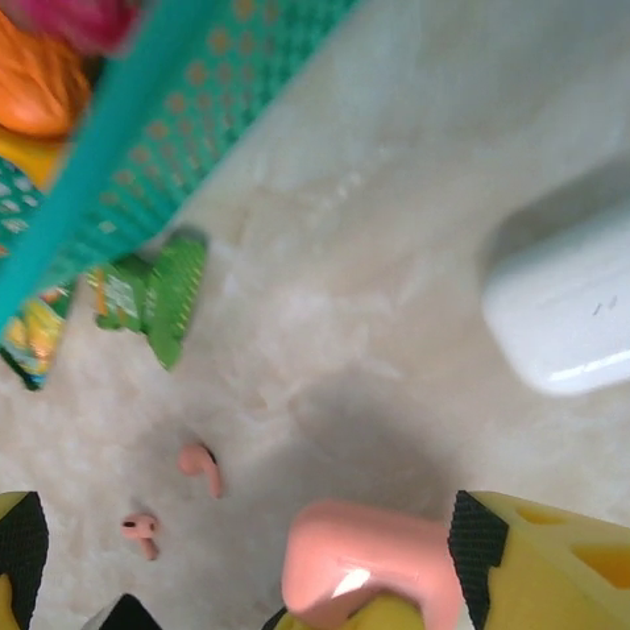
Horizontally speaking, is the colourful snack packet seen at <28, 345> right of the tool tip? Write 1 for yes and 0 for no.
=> 0
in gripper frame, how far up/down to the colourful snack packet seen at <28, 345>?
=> down 85 millimeters
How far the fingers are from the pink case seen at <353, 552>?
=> about 90 millimeters
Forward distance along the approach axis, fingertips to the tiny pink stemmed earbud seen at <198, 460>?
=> about 142 millimeters
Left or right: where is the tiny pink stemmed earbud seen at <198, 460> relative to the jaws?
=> left
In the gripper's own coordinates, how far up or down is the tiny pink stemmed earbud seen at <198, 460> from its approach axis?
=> down 109 millimeters
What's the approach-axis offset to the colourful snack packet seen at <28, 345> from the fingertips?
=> about 223 millimeters
